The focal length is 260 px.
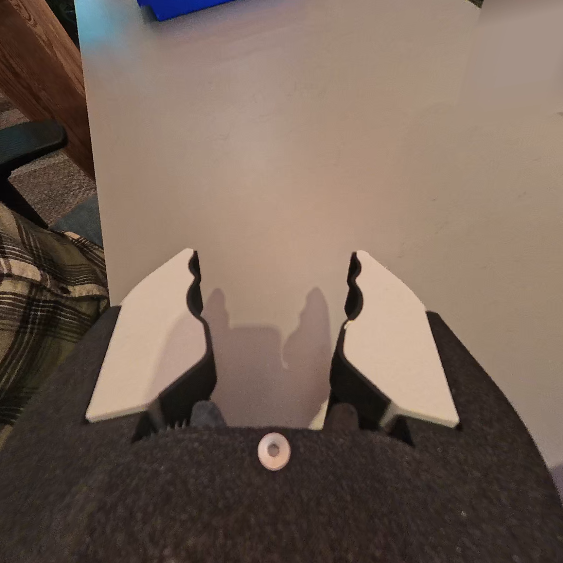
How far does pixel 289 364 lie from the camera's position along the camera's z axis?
0.22 m

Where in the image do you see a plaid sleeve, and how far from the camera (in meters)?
[13, 295], 0.269 meters

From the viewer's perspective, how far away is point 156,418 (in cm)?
6.2

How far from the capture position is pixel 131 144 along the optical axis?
12.70 inches

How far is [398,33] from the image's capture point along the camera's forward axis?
36.4 cm

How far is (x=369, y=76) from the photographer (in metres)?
0.34

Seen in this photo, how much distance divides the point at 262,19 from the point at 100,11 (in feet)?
1.03

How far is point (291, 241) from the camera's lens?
259mm

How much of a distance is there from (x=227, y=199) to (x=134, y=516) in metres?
0.27

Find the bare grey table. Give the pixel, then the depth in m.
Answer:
(285,125), 0.316 m

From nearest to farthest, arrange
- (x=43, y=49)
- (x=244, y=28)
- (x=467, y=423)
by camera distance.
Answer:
(x=467, y=423) → (x=244, y=28) → (x=43, y=49)

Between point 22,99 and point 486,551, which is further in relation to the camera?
point 22,99

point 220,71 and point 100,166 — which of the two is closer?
point 100,166

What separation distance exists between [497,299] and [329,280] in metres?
0.14

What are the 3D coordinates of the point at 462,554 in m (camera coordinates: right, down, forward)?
(0.026, 0.039, 0.041)

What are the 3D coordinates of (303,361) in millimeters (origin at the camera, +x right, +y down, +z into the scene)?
(17, 64, 219)

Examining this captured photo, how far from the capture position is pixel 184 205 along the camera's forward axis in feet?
0.93

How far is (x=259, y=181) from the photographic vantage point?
28.8 cm

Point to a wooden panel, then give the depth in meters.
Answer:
[20,43], 0.538 meters
